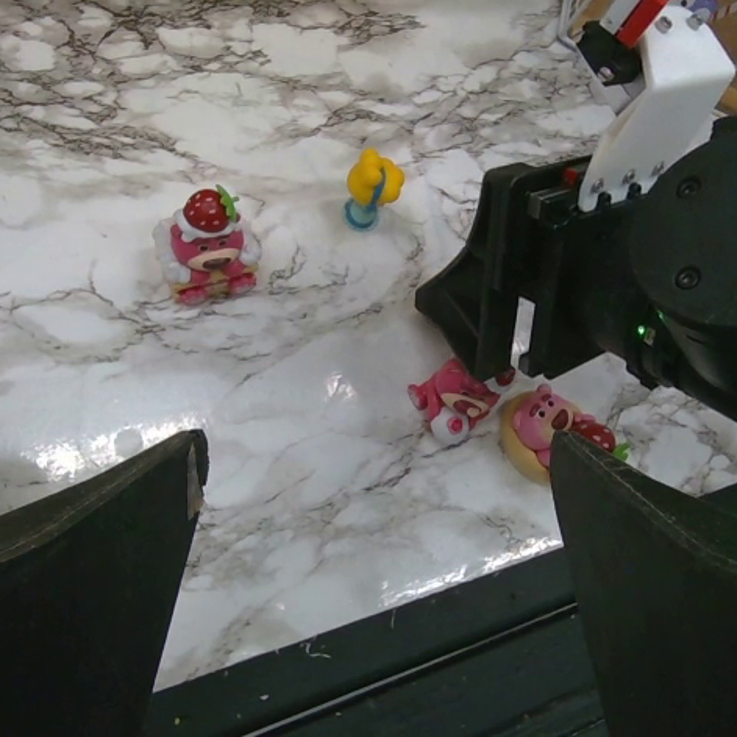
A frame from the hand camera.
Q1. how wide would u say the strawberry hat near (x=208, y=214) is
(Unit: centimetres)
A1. It measures about 3 cm.

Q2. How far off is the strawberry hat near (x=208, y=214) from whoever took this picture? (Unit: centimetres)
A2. 29 cm, roughly.

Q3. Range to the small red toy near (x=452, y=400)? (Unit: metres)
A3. Approximately 0.34 m.

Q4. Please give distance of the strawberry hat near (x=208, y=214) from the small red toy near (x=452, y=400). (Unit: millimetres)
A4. Approximately 157 mm.

